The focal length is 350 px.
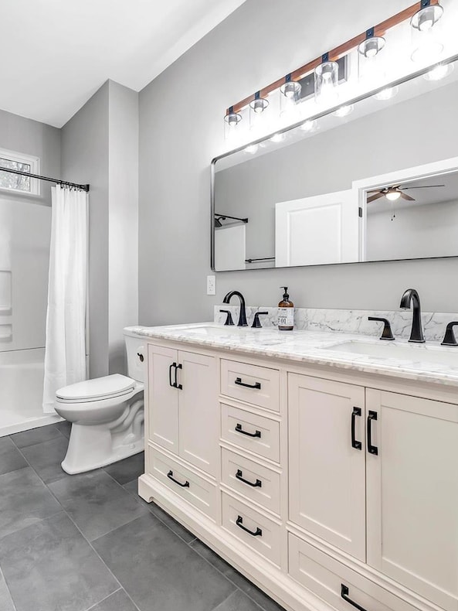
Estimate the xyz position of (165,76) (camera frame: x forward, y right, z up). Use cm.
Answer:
(261, -48, 174)

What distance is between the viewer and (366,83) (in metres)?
1.45

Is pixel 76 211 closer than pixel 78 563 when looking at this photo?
No

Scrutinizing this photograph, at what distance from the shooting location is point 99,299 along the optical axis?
287 cm

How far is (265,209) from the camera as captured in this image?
1874mm

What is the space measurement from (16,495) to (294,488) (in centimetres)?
159

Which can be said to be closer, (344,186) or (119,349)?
(344,186)

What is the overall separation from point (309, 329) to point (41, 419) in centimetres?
237

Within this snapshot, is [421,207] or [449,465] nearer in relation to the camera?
[449,465]

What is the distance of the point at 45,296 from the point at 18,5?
2.17 meters

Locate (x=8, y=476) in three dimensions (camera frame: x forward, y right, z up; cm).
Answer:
(206, -129, -100)

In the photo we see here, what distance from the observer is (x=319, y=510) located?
3.45 feet

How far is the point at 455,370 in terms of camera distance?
825 millimetres

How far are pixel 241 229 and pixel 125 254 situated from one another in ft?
4.09

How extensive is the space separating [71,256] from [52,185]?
3.77ft

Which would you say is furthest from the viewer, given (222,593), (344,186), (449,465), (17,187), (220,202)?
(17,187)

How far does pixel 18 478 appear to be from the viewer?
6.68 feet

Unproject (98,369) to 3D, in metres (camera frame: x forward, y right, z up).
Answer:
(2.92, -1.09, -0.53)

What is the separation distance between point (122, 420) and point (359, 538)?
1720 millimetres

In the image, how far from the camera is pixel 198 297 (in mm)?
2348

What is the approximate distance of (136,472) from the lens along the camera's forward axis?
210 centimetres

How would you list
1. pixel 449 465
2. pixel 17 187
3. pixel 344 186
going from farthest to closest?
pixel 17 187
pixel 344 186
pixel 449 465

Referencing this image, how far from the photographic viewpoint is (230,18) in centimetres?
209
